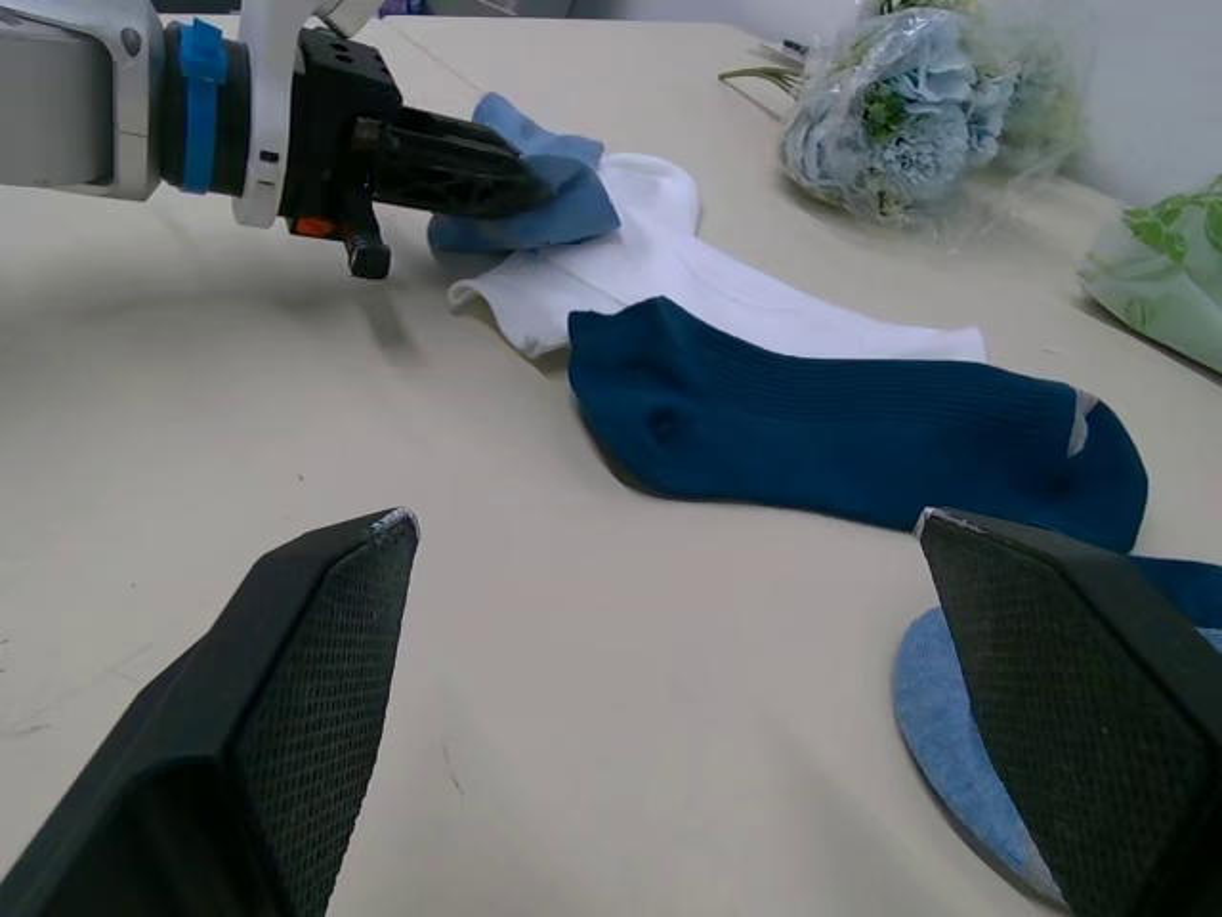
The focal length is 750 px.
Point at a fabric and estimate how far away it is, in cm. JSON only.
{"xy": [715, 419], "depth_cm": 25.3}
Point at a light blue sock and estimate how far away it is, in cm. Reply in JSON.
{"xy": [579, 214], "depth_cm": 31.7}
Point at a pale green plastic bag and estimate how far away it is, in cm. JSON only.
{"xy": [1152, 268], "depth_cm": 37.0}
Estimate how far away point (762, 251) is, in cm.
38.5
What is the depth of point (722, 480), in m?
0.238
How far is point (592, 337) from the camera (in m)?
0.262
